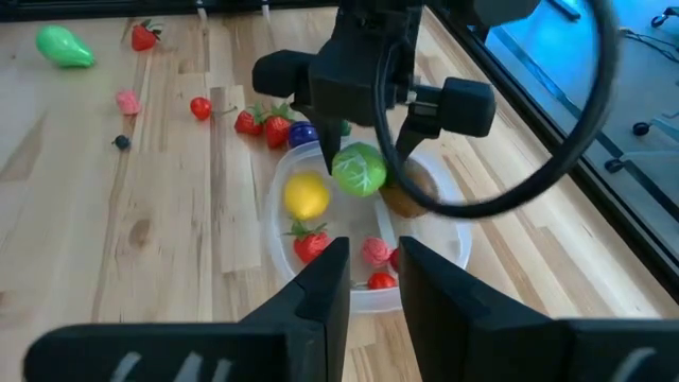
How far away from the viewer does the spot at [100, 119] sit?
417 millimetres
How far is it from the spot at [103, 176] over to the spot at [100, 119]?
100 millimetres
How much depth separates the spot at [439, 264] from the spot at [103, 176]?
280 millimetres
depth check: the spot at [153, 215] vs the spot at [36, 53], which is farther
the spot at [36, 53]
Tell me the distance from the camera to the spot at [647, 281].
331 millimetres
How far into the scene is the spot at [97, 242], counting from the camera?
316 millimetres
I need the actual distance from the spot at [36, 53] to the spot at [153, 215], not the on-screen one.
376 millimetres
